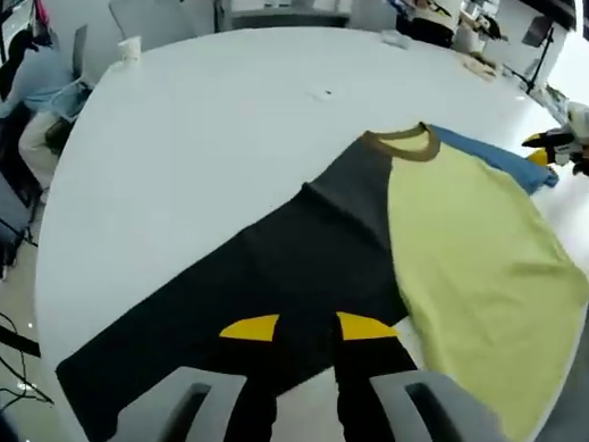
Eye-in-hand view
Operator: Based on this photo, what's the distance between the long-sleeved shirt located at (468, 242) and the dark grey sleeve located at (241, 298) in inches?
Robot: 9.1
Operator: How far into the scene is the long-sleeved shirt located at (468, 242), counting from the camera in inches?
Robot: 8.2
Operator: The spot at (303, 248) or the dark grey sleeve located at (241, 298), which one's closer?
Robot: dark grey sleeve located at (241, 298)
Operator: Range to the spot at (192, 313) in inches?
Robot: 6.4
